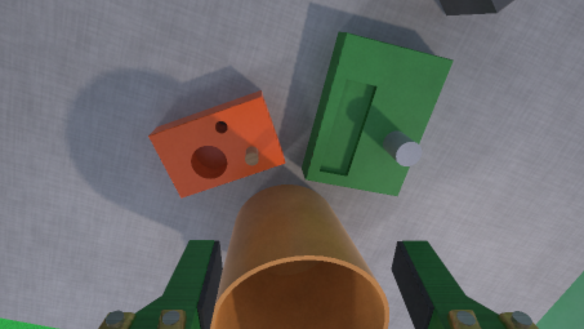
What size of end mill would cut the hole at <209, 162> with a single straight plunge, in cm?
2.4 centimetres.

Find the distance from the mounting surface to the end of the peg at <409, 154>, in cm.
2.3 centimetres.

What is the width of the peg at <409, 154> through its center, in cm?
1.6 centimetres.

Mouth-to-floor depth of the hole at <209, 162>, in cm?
1.9 centimetres.

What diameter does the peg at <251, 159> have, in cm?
0.9 centimetres.

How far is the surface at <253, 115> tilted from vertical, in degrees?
90 degrees.

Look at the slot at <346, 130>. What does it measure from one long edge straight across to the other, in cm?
2.1 centimetres.

